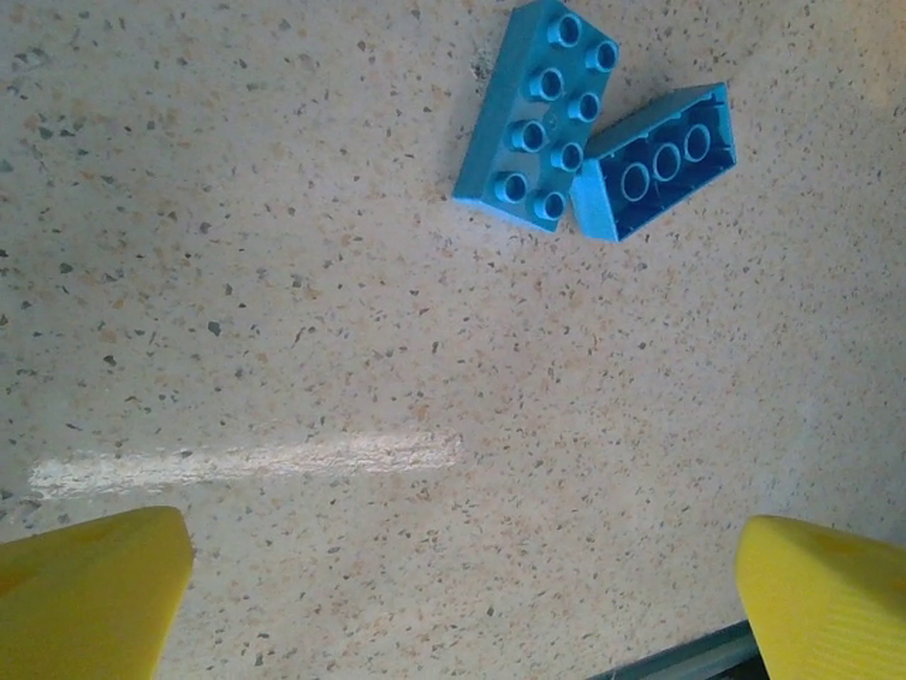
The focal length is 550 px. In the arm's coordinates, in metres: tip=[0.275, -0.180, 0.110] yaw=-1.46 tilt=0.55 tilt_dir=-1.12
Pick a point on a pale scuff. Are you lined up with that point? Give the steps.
Pale scuff: at (241, 463)
Where the gripper would land: (305, 369)
Offset right in the image ≈ -0.022 m
Offset up in the image ≈ -0.029 m
Image right, in the arm's axes = (cos(yaw), sin(yaw)) = (cos(-1.46), sin(-1.46)) = (0.111, -0.994)
Image up, in the arm's axes = (-sin(yaw), cos(yaw)) = (0.994, 0.111)
Move = offset right × image right + offset up × image up = -0.022 × (0.111, -0.994) + (-0.029) × (0.994, 0.111) = (-0.031, 0.019) m
New position = tip + move = (0.275, -0.180) + (-0.031, 0.019) = (0.244, -0.161) m
Length of the move = √((-0.031)² + 0.019²) = 0.036 m
Lined up (within 0.02 m)? 0.036 ≥ 0.02, so no
